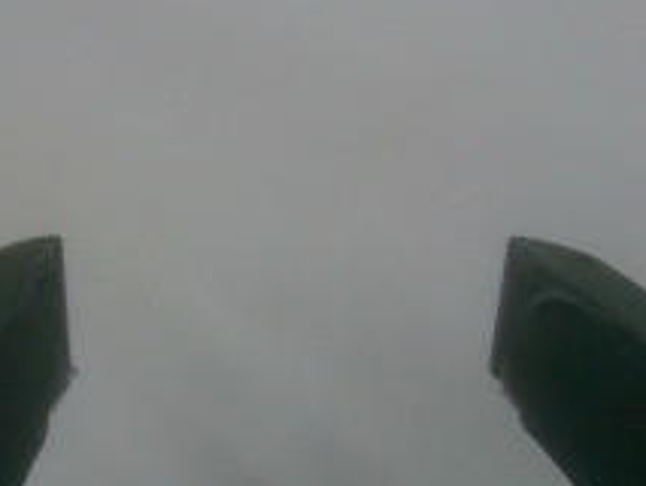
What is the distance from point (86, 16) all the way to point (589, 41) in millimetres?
226

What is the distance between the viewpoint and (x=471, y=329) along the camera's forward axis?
0.618 ft

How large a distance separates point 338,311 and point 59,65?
0.16 metres

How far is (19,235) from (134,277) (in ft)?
0.14

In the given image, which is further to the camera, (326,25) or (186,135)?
(326,25)

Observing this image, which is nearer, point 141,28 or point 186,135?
point 186,135

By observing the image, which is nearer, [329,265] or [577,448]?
[577,448]

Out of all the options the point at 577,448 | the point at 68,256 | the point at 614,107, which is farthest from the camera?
the point at 614,107

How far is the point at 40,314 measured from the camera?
0.266 ft

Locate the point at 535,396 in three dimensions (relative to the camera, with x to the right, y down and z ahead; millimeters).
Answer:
(27, 20, 92)

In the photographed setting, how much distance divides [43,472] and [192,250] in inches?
3.03

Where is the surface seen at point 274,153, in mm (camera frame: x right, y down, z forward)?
(-18, -32, 233)

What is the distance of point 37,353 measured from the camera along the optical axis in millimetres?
80

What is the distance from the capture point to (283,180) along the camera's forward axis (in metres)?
0.22

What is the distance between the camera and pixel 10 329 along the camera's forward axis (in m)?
0.07

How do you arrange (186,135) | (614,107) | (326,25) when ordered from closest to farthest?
(186,135) → (614,107) → (326,25)

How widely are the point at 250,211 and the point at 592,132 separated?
0.440ft

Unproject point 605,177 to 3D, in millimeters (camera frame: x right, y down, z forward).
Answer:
(94, -22, 241)

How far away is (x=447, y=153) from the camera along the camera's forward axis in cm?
24.2

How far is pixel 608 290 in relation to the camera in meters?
0.09

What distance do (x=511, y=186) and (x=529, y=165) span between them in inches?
0.57

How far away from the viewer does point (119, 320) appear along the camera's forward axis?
0.18 metres

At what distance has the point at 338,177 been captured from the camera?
228mm
